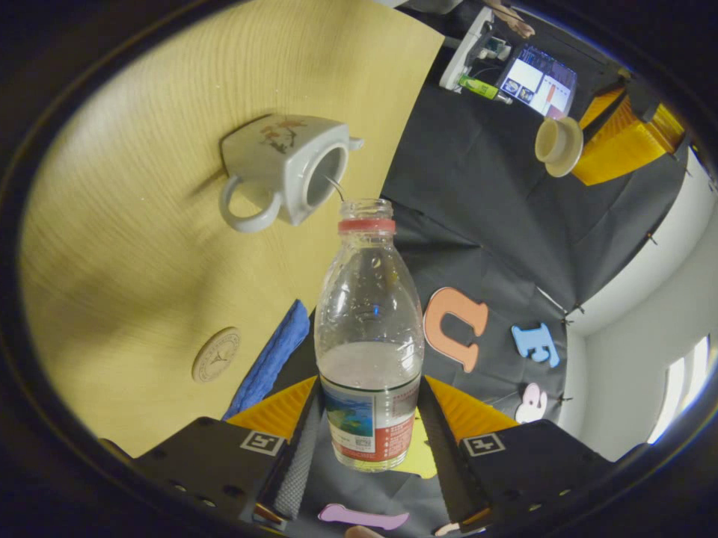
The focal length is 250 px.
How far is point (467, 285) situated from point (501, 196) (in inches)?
19.80

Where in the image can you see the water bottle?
[369,336]

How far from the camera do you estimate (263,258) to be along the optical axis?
330 mm

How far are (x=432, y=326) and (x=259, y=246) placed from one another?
0.701 m

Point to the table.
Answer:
[134, 262]

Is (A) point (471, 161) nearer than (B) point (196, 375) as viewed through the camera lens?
No

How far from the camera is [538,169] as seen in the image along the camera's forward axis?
79.7cm

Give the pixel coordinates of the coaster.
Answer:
(215, 354)

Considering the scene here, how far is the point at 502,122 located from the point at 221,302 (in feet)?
4.156

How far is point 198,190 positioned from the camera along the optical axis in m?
0.155

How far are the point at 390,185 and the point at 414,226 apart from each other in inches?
9.67

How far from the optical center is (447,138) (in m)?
0.810

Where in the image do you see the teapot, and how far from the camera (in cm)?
(284, 175), 13.6 cm

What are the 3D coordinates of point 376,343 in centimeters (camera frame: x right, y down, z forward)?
(0.8, 3.8, 10.3)

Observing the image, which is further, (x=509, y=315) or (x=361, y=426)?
(x=509, y=315)

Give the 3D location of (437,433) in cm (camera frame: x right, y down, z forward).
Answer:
(3.3, 8.2, 7.8)

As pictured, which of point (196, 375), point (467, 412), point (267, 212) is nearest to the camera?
point (467, 412)

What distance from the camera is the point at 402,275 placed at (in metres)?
0.116

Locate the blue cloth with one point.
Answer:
[269, 358]

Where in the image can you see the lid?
(556, 146)

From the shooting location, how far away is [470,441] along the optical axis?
0.057m

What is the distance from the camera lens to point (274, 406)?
3.70 inches

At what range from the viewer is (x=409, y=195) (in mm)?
1053
